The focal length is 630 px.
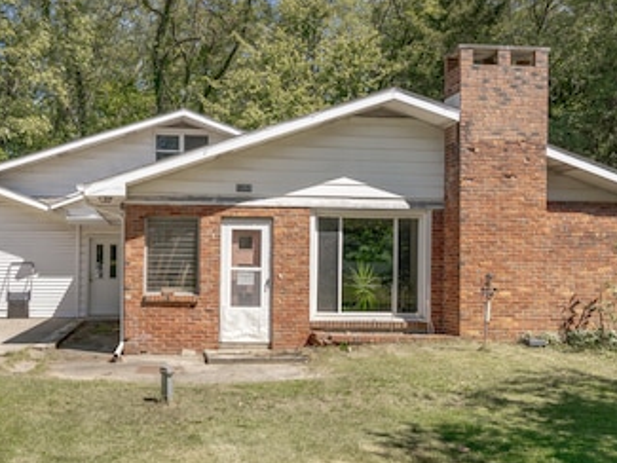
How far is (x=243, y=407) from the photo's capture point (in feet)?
23.3

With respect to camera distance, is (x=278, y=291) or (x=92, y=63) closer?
(x=278, y=291)

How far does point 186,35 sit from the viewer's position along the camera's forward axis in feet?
101

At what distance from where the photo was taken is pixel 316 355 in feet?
33.3

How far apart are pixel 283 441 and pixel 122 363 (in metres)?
4.60

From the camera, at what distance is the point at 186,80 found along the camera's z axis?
31.1 metres

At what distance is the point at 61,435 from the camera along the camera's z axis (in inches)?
225

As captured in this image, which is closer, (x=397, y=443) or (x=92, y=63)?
(x=397, y=443)

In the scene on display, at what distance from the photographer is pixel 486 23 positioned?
2749cm

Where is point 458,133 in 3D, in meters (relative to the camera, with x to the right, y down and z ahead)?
(2.46, -1.65, 11.37)

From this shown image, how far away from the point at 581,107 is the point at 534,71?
52.4ft

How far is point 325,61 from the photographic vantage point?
26.5 metres

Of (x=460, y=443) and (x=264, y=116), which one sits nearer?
(x=460, y=443)

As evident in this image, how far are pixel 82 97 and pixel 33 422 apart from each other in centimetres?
2473

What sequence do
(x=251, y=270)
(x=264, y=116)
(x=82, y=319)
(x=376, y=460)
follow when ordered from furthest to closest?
1. (x=264, y=116)
2. (x=82, y=319)
3. (x=251, y=270)
4. (x=376, y=460)

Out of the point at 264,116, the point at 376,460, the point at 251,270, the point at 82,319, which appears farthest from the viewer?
the point at 264,116

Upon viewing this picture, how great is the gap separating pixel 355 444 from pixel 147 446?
1.91 metres

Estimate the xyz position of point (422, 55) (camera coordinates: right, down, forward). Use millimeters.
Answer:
(4531, -7271, 27587)

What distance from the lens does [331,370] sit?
908 cm

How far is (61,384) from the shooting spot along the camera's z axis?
7.93 meters

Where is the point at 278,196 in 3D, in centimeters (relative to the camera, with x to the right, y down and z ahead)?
(-56, -60, 1093)

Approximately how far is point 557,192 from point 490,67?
107 inches

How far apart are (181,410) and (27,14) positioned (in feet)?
76.7
